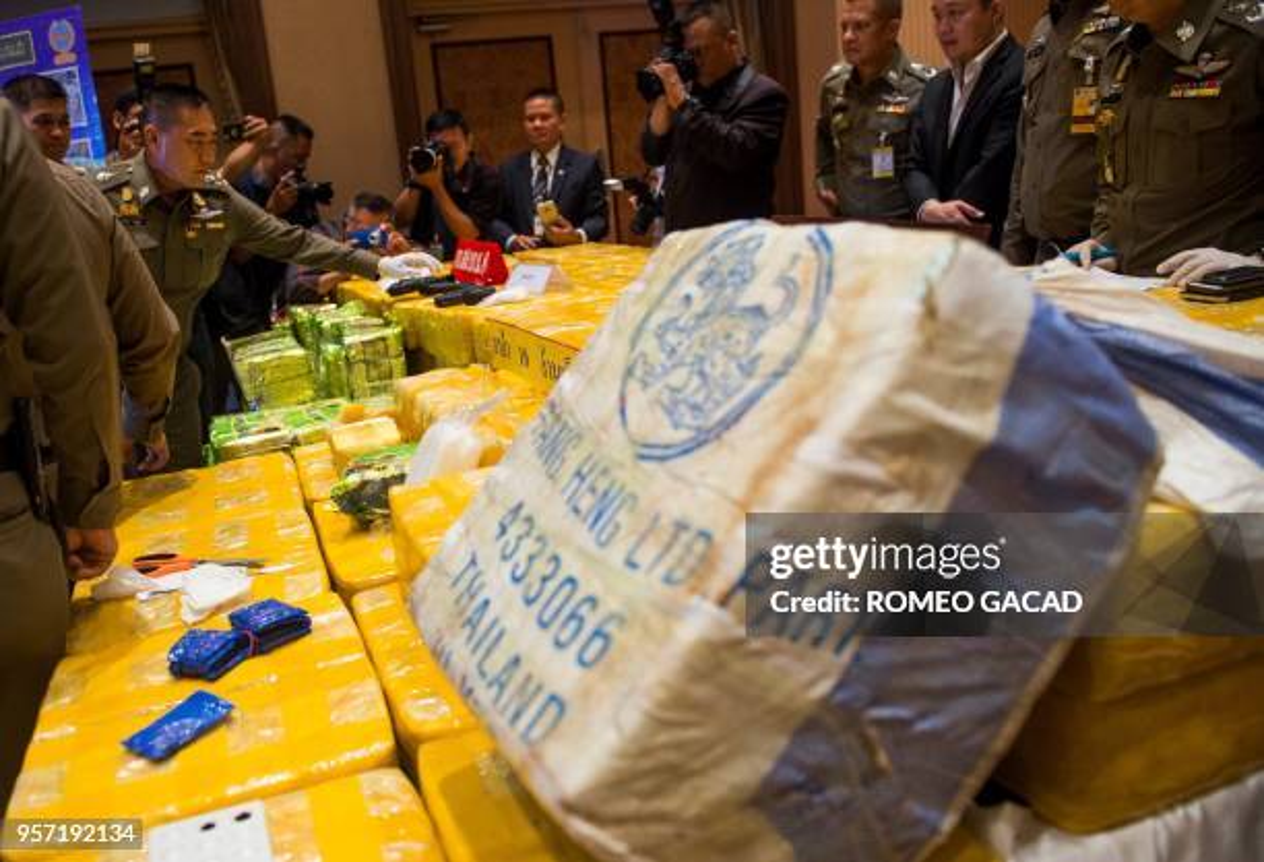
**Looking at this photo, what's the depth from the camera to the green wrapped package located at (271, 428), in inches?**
127.4 in.

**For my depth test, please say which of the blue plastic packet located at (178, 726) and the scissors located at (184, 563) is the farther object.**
My answer is the scissors.

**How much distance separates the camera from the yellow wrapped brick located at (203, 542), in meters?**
The depth is 2.514 m.

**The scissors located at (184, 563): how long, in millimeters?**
close to 194 mm

